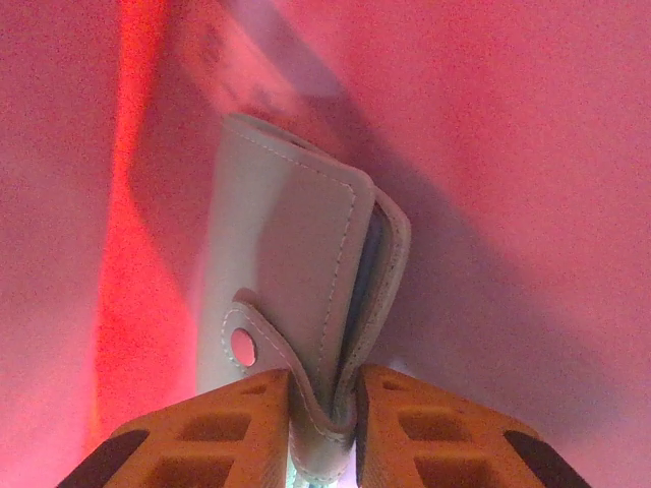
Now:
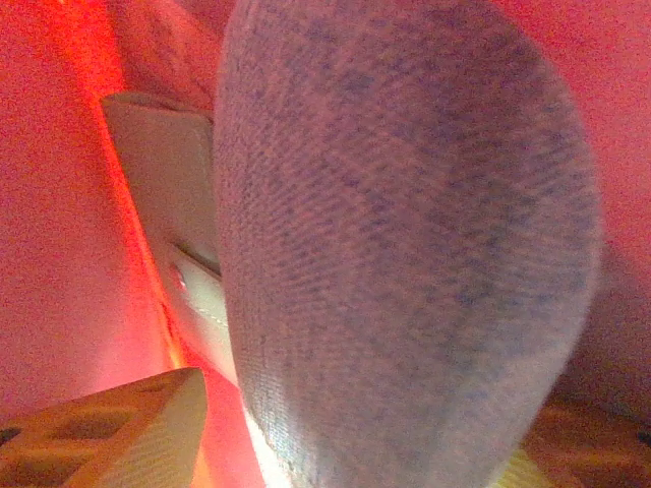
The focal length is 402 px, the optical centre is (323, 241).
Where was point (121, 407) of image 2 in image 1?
on the gripper
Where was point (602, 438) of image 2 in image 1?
on the gripper
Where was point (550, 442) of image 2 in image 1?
on the gripper
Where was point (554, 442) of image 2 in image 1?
on the gripper
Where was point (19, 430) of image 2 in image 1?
on the gripper
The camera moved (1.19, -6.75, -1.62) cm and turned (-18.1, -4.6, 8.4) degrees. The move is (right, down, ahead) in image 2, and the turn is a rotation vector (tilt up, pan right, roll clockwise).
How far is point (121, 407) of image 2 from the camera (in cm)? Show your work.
Match in image 1: it moves with the camera, so can't triangulate
Depth by eye ≈ 7.2 cm
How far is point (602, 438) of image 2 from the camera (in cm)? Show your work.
Match in image 1: it moves with the camera, so can't triangulate
Depth by eye ≈ 6.2 cm
